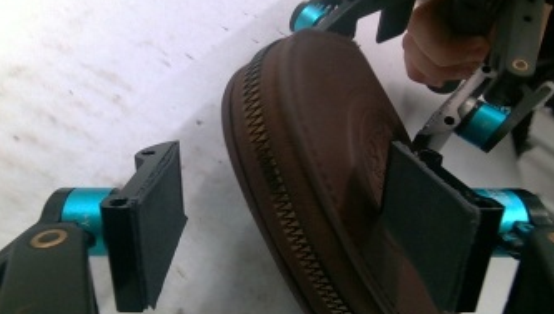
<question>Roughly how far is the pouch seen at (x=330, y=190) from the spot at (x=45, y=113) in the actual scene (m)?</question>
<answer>Approx. 0.107 metres</answer>
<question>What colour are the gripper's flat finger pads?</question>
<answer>The gripper's flat finger pads are black.</answer>
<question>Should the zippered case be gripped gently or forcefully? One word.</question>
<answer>Gently</answer>
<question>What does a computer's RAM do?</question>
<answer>Temporarily stores data in use</answer>
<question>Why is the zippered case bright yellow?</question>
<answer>The zippered case is actually brown, not bright yellow.</answer>
